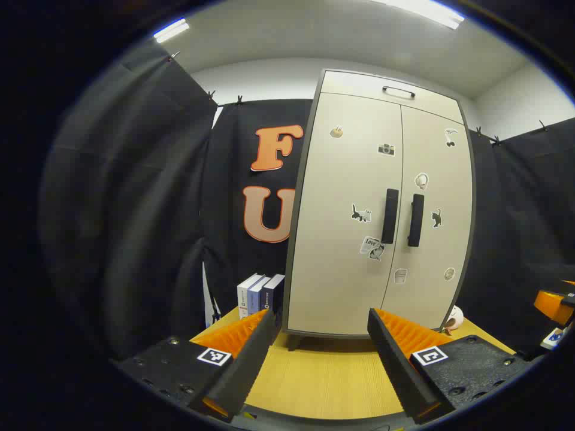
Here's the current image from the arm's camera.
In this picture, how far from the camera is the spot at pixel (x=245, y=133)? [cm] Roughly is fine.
The depth is 109 cm.
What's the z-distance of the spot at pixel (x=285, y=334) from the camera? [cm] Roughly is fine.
About 62 cm from the camera.
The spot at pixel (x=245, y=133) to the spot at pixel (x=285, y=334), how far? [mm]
About 1230 mm.
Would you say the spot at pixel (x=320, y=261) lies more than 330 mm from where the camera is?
Yes
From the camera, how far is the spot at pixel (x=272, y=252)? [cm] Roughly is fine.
Its depth is about 101 cm.
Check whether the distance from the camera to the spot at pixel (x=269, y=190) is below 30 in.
No
